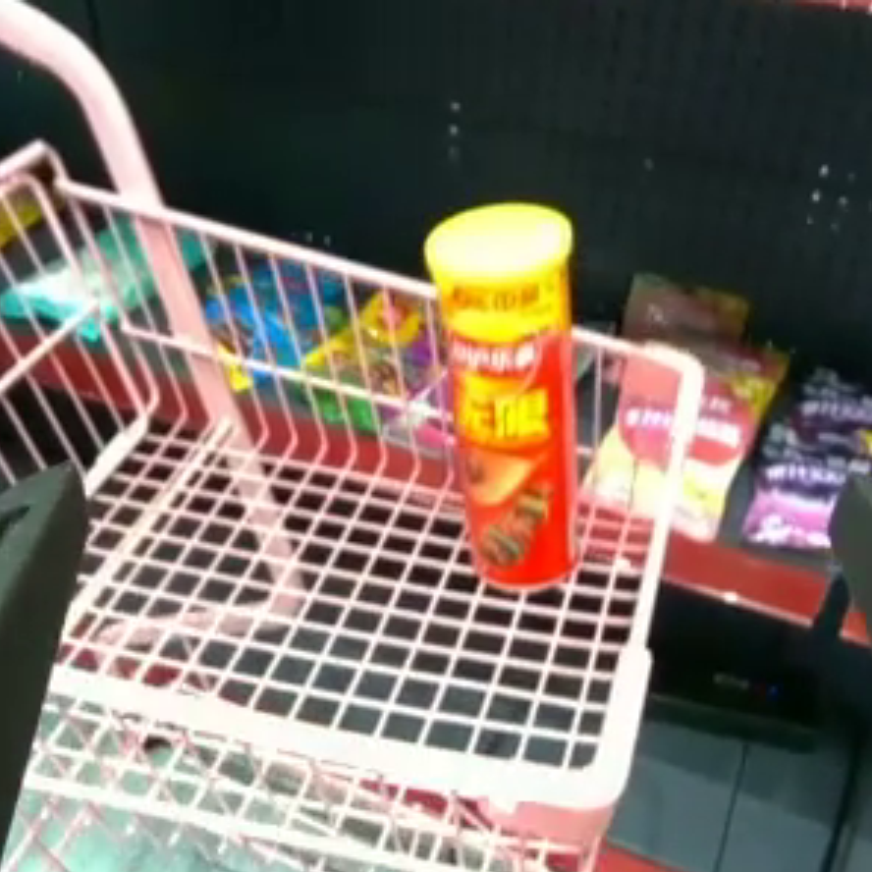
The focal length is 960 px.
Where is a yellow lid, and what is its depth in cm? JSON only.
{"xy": [502, 240], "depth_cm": 45.1}
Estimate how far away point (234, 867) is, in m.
1.076
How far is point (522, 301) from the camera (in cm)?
44.3
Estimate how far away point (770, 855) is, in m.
0.983
